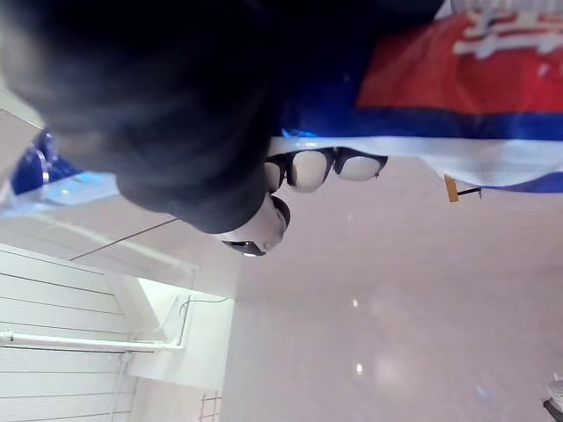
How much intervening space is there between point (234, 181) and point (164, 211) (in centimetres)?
2.3

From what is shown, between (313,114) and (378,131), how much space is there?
0.019 meters

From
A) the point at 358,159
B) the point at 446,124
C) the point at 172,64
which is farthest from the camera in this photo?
the point at 358,159

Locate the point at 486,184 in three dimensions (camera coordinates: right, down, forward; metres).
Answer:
(0.061, -0.010, 0.075)

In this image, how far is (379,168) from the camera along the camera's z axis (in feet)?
0.325

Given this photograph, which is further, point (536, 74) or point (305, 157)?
point (305, 157)

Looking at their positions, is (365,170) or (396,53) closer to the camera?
(396,53)

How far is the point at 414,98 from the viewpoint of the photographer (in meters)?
0.069

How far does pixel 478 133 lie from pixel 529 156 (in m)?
0.014

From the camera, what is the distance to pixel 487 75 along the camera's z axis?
0.202ft

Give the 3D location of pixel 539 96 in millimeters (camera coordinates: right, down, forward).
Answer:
(61, -28, 58)

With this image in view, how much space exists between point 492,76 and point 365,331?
0.979 metres

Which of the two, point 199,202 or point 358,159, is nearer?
point 199,202

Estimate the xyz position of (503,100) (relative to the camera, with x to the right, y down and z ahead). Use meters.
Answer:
(0.054, -0.028, 0.061)

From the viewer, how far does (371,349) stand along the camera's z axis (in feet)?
2.920

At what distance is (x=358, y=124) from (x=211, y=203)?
4.6cm

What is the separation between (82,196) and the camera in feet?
0.332

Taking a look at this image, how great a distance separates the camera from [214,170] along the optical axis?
0.202 ft

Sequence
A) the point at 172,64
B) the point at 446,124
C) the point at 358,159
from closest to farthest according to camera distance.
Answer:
the point at 172,64
the point at 446,124
the point at 358,159

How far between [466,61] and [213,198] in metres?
0.071

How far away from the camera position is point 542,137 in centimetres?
6.1

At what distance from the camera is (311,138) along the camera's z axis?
0.255 ft

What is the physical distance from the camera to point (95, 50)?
0.035 metres
